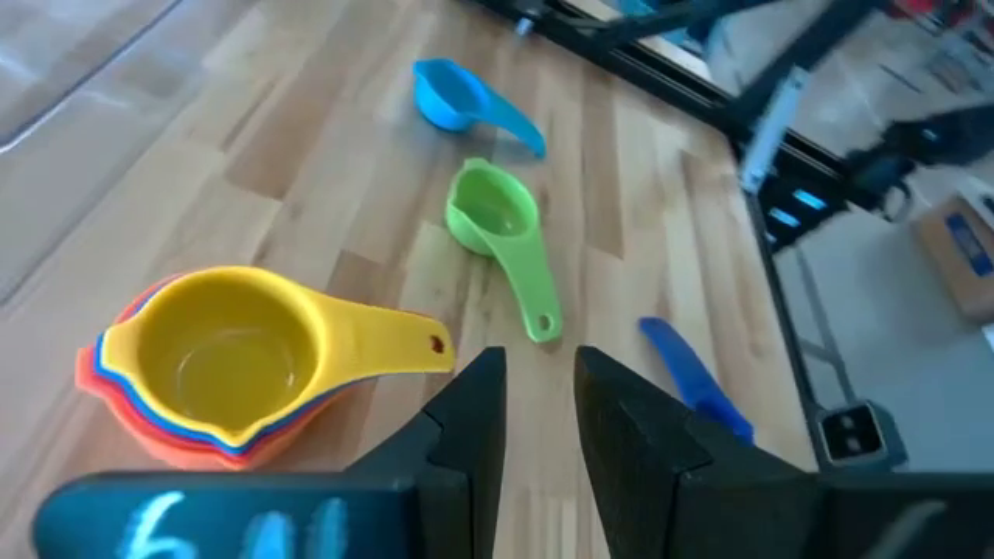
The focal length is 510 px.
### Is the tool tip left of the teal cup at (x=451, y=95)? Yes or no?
No

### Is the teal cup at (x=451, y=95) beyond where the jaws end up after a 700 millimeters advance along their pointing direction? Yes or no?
No

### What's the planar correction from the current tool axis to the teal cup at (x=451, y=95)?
Left 51 millimeters / up 60 millimeters

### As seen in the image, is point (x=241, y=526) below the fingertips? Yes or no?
Yes

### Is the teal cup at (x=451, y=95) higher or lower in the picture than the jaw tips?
Higher

